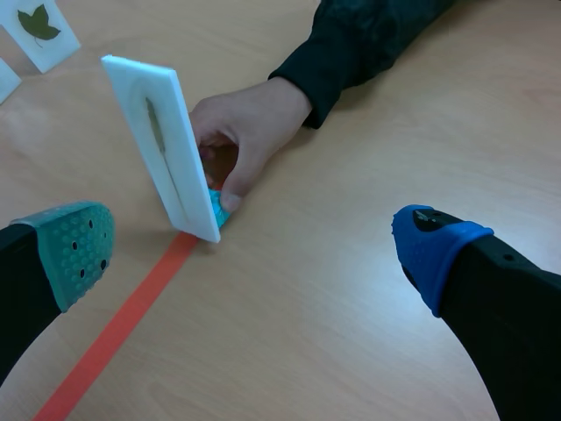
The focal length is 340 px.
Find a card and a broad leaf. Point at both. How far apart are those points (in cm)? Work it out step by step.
Card: pixel (163, 145), depth ~ 22.5 cm
Broad leaf: pixel (40, 32), depth ~ 38.9 cm
Offset in the image plane ~ 25.8 cm
Depth offset = 38.9 - 22.5 = 16.4 cm
Distance = sqrt(offset in the image plane**2 + depth offset**2) = sqrt(25.8**2 + 16.4**2) = 30.6 cm
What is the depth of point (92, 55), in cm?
43.4
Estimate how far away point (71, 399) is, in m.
0.25
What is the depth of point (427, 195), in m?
0.32
